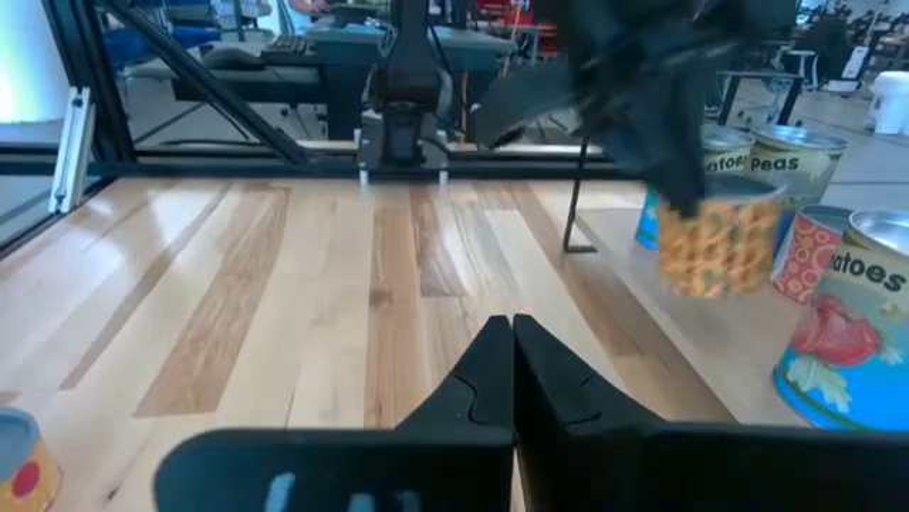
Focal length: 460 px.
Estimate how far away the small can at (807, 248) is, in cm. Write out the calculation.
Real span ≈ 7.2 cm
Opposite edges: (785, 293), (829, 206)
Span in the image = √((829 - 785)² + (293 - 206)²) = 97 px
Depth = focal length · real span / span in the image = 460 · 7.2 / 97 = 34.1 cm
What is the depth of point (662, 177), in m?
0.25
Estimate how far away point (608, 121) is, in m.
0.23
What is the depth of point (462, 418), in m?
0.06
